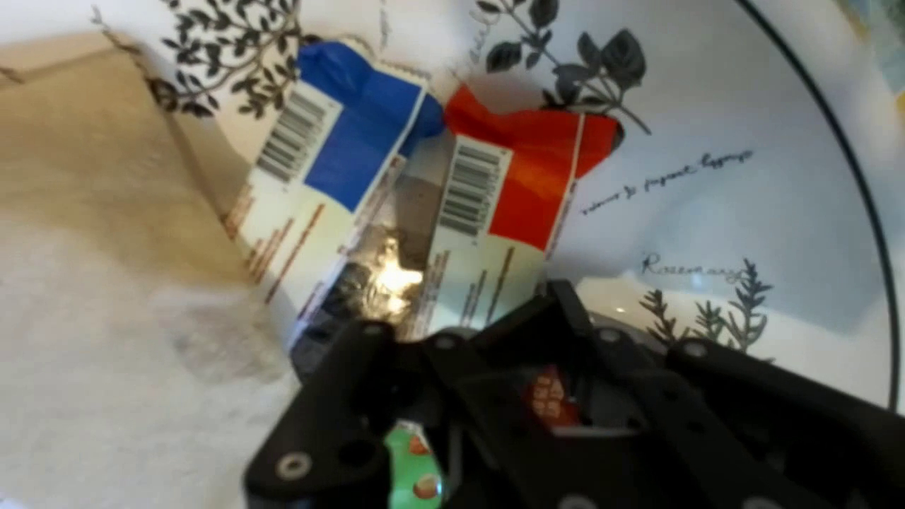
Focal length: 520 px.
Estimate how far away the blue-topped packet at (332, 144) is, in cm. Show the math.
True span ~ 7.4 cm
Opposite edges: (248, 267), (388, 64)
Span in pixels = sqrt((388 - 248)**2 + (267 - 64)**2) = 247 px
Distance from the camera = focal length * true span / span in pixels = 520 * 7.4 / 247 = 15.6 cm
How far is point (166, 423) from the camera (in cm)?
16.8
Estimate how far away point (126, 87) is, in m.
0.140
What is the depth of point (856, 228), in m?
0.123
